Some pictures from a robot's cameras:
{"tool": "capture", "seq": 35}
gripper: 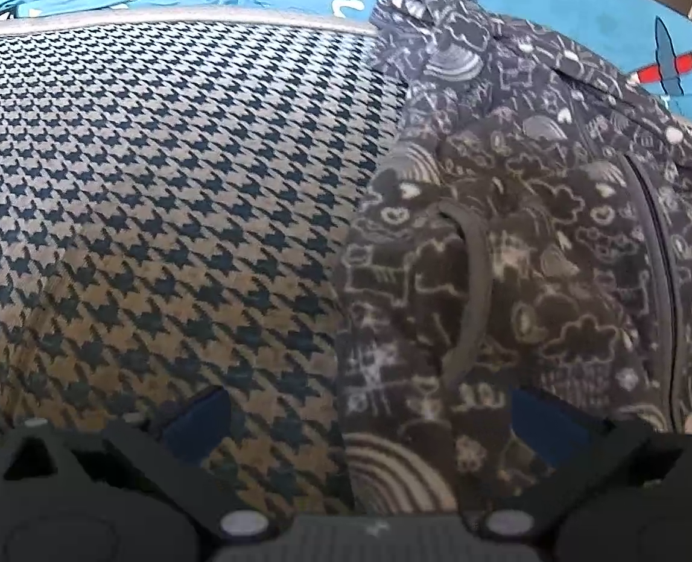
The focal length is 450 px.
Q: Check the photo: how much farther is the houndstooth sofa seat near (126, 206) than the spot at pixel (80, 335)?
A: 59 mm
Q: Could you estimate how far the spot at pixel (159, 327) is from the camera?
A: 186 mm
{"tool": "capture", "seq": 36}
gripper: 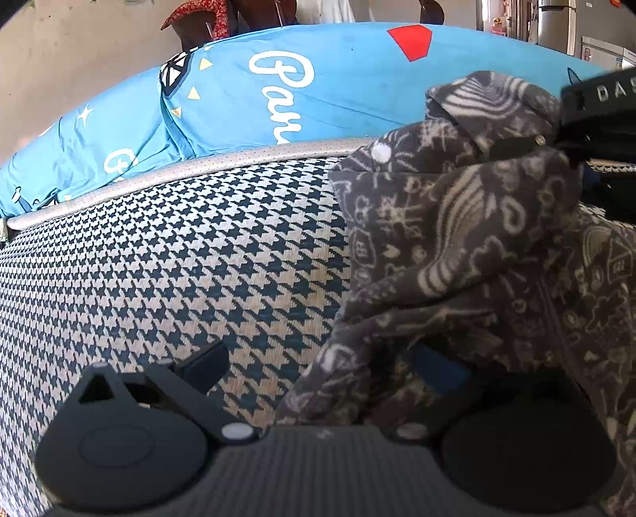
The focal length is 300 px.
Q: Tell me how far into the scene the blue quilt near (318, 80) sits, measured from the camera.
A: 310 mm
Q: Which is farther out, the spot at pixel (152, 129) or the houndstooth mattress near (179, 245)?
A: the spot at pixel (152, 129)
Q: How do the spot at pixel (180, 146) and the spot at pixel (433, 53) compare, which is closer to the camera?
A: the spot at pixel (433, 53)
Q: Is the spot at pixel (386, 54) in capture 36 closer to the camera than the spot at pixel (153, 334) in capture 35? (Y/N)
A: N
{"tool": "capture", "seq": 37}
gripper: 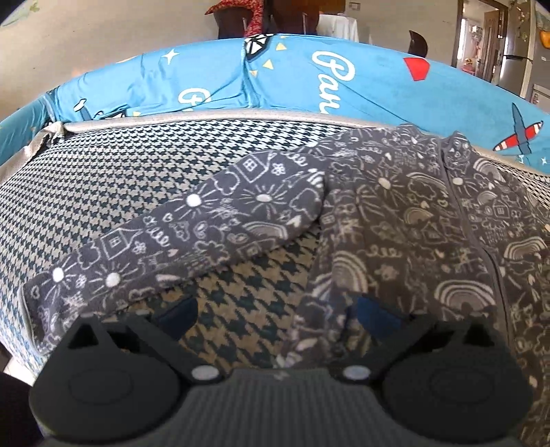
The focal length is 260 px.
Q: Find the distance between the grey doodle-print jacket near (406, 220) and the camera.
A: 247 mm
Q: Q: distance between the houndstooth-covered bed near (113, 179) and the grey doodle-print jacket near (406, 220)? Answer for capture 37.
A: 406 mm
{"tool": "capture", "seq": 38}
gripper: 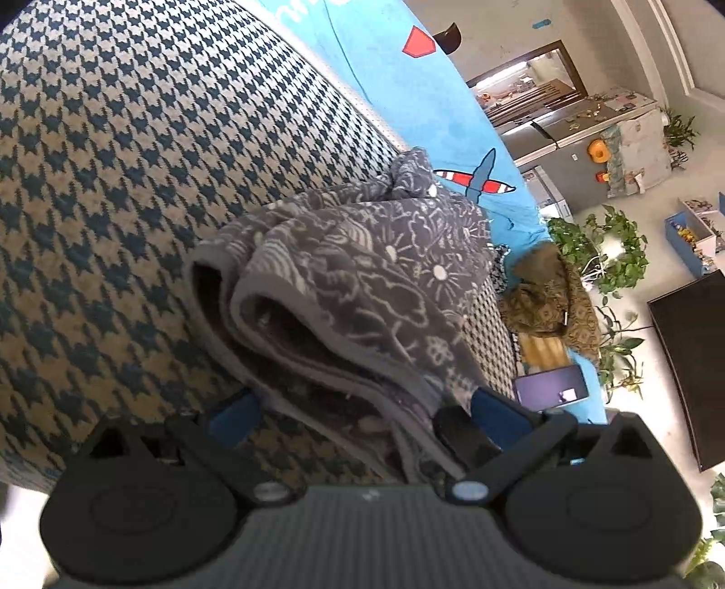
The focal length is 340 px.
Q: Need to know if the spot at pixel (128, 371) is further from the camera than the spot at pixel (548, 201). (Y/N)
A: N
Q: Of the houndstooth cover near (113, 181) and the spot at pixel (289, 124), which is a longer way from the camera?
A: the spot at pixel (289, 124)
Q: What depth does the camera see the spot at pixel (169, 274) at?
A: 155 mm
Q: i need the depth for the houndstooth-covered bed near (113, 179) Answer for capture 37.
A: 329 mm
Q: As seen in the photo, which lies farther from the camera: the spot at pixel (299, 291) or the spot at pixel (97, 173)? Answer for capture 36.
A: the spot at pixel (97, 173)
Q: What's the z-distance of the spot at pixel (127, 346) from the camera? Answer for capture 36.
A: 203 mm
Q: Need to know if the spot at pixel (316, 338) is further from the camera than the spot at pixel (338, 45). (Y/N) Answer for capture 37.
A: N
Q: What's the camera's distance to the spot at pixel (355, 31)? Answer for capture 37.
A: 1321 mm
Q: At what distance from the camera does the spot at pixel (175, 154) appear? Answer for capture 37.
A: 360 mm
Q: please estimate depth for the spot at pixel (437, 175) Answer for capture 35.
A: 229 mm
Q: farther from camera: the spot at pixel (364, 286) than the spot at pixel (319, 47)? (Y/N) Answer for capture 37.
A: N
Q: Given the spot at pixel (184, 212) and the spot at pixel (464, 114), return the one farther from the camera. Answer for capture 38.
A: the spot at pixel (464, 114)
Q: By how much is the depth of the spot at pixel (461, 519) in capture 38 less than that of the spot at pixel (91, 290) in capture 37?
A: 131 mm
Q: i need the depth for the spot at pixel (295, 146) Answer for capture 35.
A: 301 mm
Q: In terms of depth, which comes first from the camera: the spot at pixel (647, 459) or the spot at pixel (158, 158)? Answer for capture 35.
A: the spot at pixel (647, 459)
